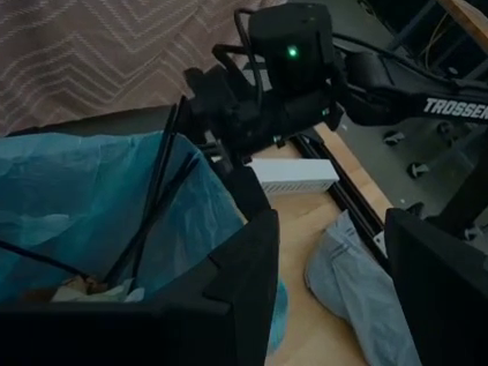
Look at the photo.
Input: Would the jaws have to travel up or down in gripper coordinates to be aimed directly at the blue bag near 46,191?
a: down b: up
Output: a
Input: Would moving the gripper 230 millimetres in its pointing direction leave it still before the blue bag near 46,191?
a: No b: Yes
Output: a
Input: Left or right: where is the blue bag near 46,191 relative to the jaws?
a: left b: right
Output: a
